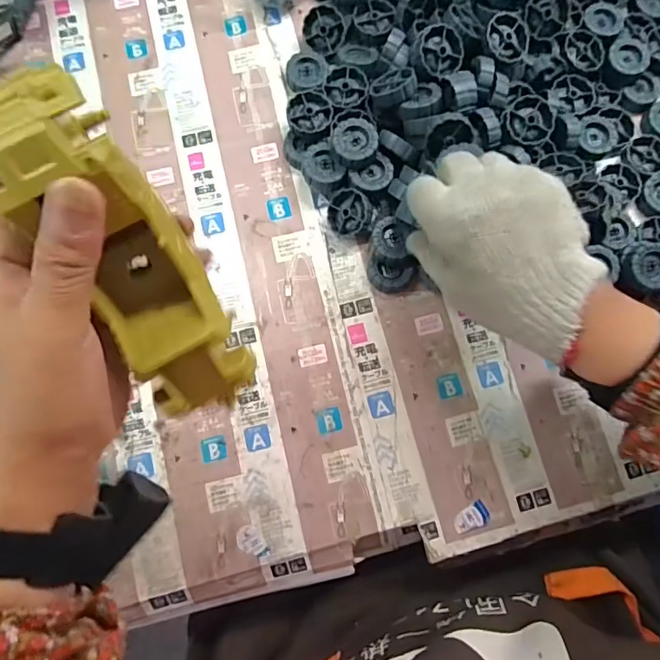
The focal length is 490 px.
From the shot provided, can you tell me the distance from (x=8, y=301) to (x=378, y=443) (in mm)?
269

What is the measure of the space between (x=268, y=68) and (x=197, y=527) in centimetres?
41.0

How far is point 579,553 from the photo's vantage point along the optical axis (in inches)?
16.45

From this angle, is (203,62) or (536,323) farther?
(203,62)

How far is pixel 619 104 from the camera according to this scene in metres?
0.464

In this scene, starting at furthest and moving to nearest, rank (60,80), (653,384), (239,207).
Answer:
(239,207)
(653,384)
(60,80)

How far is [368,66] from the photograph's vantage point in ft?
1.481

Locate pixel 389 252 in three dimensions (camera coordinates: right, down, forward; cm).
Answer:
(5.0, -6.1, 40.4)

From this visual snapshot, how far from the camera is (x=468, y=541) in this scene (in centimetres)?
37.5

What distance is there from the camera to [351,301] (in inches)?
16.66

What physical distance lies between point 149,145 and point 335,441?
314 millimetres

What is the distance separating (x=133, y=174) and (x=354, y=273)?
0.760 feet

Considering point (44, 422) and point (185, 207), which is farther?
point (185, 207)

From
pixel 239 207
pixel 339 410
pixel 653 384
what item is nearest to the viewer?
pixel 653 384

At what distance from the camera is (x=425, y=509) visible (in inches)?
14.94

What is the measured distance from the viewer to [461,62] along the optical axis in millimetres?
435

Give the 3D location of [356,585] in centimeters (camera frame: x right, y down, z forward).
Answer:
(2.4, 21.7, 40.2)

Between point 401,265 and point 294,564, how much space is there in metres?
0.258

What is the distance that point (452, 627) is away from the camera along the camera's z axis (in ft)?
1.046

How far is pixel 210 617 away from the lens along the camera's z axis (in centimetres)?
42.7

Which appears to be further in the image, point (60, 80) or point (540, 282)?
point (540, 282)

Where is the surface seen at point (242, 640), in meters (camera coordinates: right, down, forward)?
(-0.076, 0.276, 0.422)

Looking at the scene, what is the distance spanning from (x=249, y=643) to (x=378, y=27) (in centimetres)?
56.3
